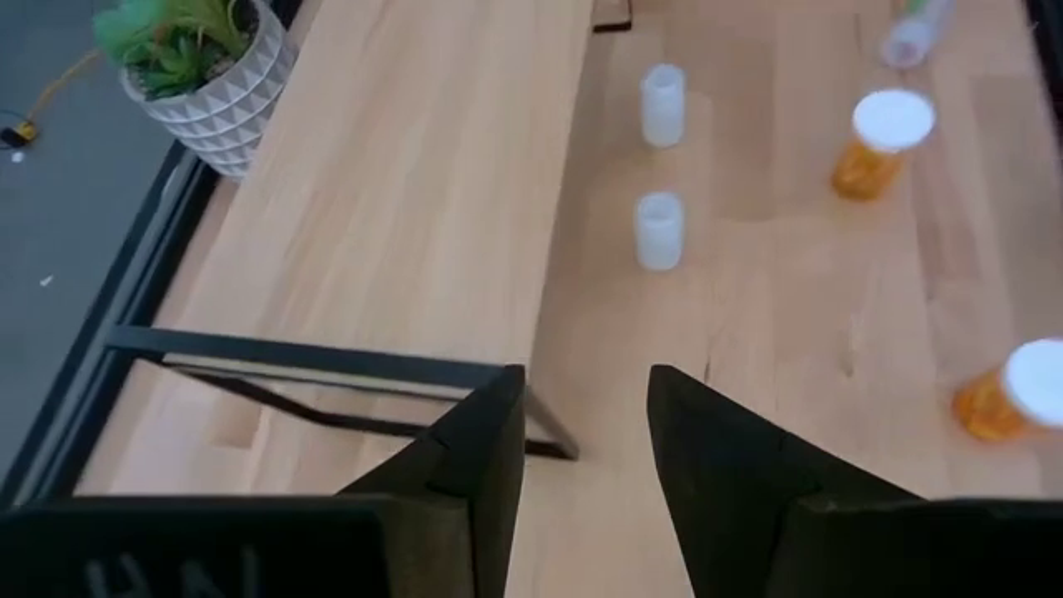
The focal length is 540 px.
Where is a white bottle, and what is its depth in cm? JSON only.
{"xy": [666, 80], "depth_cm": 39.6}
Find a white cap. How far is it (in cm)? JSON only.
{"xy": [894, 117], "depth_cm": 34.1}
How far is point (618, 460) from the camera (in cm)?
35.2
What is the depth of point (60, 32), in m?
2.575
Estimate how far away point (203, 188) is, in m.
0.526
